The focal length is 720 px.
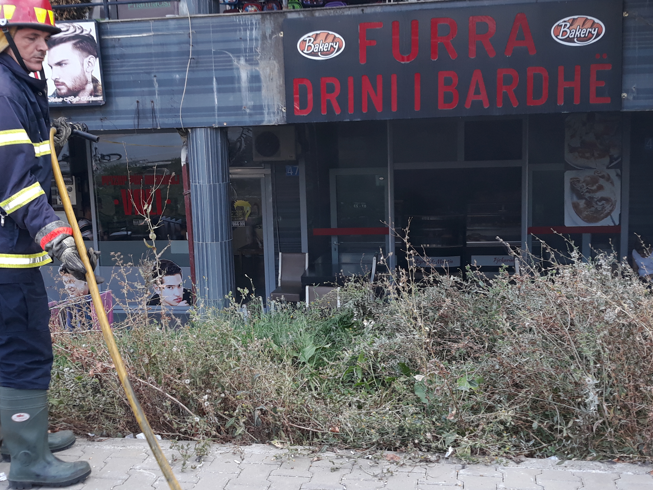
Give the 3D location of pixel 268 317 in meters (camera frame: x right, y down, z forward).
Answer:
(-0.44, 0.55, 5.41)

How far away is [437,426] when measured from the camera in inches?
155

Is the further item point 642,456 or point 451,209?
point 451,209

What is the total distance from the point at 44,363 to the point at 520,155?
7.31 m

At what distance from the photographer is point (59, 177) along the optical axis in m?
3.58

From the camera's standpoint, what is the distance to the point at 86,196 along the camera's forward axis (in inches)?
383

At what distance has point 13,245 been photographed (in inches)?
134

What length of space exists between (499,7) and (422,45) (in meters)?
0.79

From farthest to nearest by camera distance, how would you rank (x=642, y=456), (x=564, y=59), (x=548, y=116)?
(x=548, y=116) > (x=564, y=59) > (x=642, y=456)

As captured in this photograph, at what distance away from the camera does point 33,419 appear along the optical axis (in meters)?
3.55

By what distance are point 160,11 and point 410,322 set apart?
626cm

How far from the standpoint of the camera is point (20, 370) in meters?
3.54

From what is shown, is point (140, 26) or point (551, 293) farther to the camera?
point (140, 26)

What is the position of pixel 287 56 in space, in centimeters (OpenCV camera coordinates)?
(-39, -190, 722)

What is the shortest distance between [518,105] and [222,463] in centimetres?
484

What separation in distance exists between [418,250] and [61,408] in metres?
6.34

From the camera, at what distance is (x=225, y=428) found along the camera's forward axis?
407 centimetres

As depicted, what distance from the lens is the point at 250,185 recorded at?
387 inches

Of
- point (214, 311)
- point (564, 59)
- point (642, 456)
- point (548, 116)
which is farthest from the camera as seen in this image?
point (548, 116)

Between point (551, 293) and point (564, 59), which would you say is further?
point (564, 59)

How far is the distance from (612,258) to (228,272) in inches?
169

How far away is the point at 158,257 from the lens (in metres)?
4.96

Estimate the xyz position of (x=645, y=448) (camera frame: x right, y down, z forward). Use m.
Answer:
(1.63, 1.04, 3.74)
